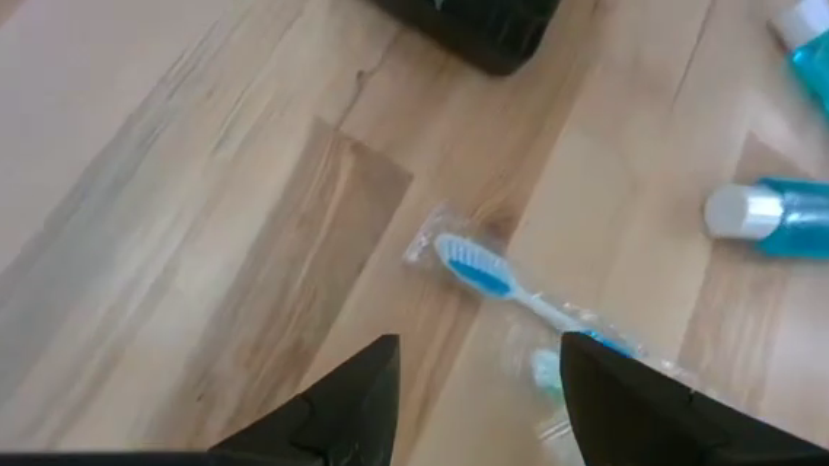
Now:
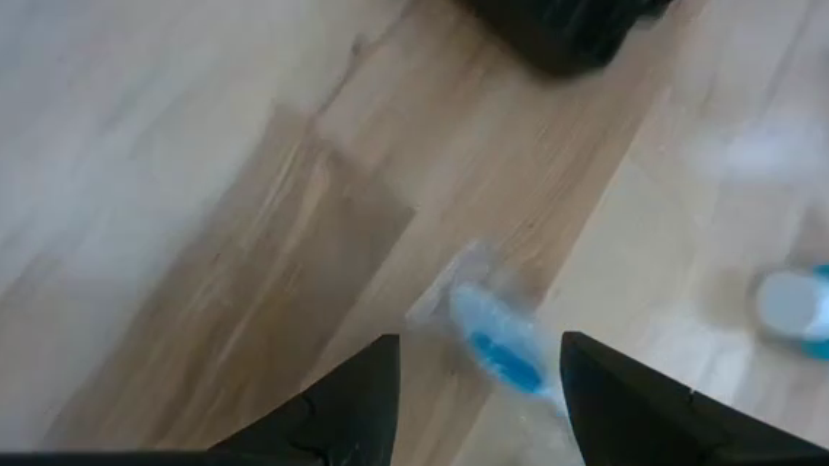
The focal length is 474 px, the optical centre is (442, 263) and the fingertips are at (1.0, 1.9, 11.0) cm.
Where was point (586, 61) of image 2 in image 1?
[516, 58]
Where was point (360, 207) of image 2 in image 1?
[375, 177]
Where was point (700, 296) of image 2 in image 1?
[653, 216]
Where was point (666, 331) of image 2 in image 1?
[626, 245]
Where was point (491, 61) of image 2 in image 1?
[454, 70]
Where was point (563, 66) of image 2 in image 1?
[501, 67]
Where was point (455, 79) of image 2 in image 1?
[429, 86]
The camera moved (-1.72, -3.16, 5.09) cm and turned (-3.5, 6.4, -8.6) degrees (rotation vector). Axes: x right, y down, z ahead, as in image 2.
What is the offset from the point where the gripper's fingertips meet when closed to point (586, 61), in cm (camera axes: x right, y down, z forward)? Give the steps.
In image 1: (516, 58)
Lens distortion: small
With the camera's turn undone = (516, 58) rotated by (3.5, -6.4, 8.6) degrees = (496, 36)
Parallax in x = 496 − 586 = -90 px
Pixels from centre = 496 − 442 = 54 px
Depth = (focal length × move right − pixels from centre × move ahead) / parallax = (474 × (-1.72) − 54 × 5.09) / (-90) = (-815.28 − 274.86) / (-90) = -1090.14 / (-90) = 12.1 cm
Right of the camera = (x − centre x) × depth / focal length = (586 − 442) × 12.1 / 474 = 3.7 cm
Down from the camera = (y − centre y) × depth / focal length = (61 − 263) × 12.1 / 474 = -5.2 cm
From the fingertips = (right, down, depth) − fingertips = (3.7, -5.2, 12.1) − (1.0, 1.9, 11.0) = (2.7, -7.1, 1.1) cm
Would closing now pinch that exact spot? no
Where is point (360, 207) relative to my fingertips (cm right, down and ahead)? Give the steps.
In image 1: (375, 177)
Lens distortion: small
With the camera's turn undone = (375, 177) rotated by (3.5, -6.4, 8.6) degrees = (335, 131)
Parallax in y = 131 − 207 = -76 px
Pixels from centre = 131 − 263 = -132 px
Depth = (focal length × move down − pixels from centre × move ahead) / parallax = (474 × (-3.16) − (-132) × 5.09) / (-76) = (-1497.84 − (-671.88)) / (-76) = -825.96 / (-76) = 10.9 cm
Right of the camera = (x − centre x) × depth / focal length = (360 − 442) × 10.9 / 474 = -1.9 cm
Down from the camera = (y − centre y) × depth / focal length = (207 − 263) × 10.9 / 474 = -1.3 cm
From the fingertips = (right, down, depth) − fingertips = (-1.9, -1.3, 10.9) − (1.0, 1.9, 11.0) = (-2.9, -3.2, -0.1) cm
Would closing now pinch that exact spot? no
